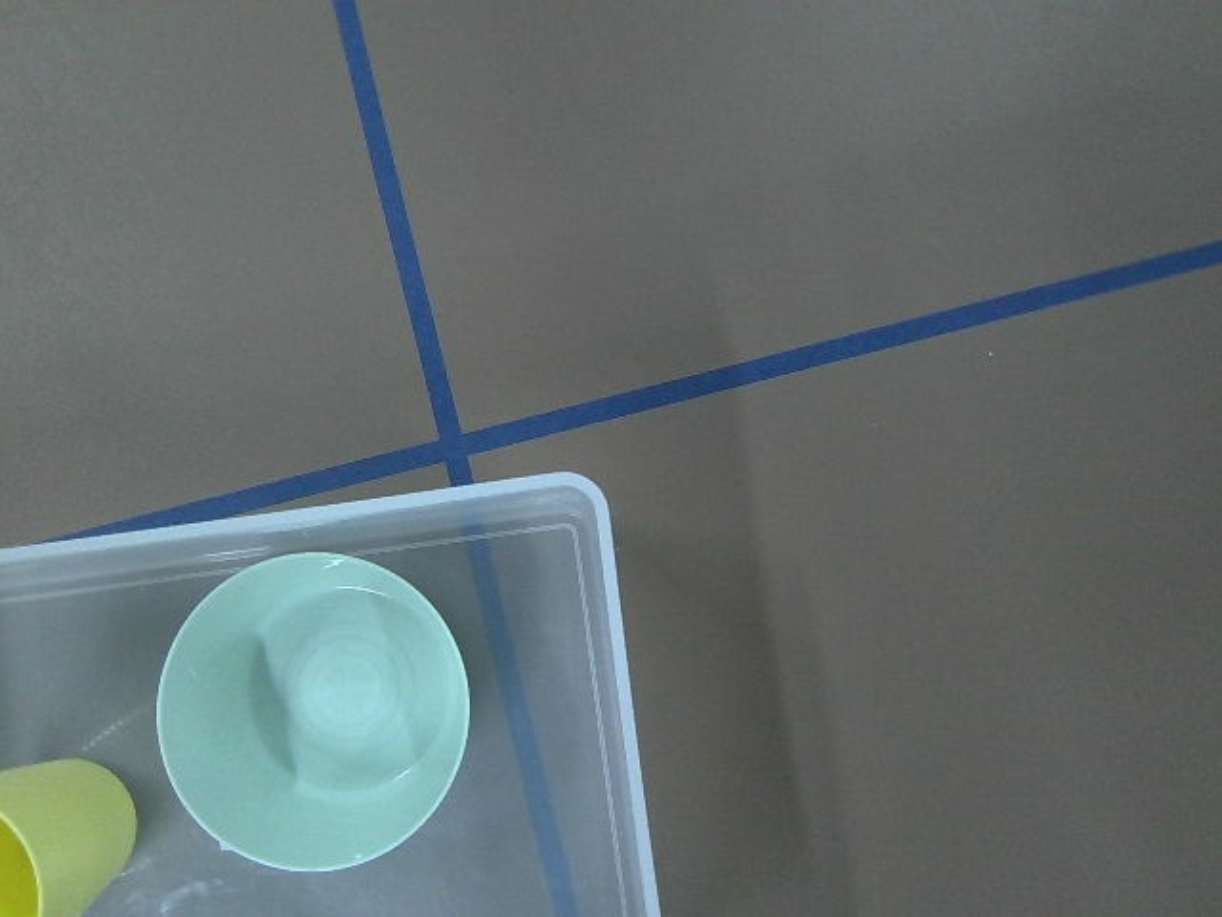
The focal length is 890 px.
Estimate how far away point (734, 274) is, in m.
0.393
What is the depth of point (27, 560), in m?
0.299
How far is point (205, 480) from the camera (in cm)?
38.9
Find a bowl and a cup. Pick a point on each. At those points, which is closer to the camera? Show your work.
Bowl: at (316, 705), depth: about 38.2 cm
Cup: at (60, 839), depth: about 31.8 cm
Depths: 31.8 < 38.2
Closer: cup
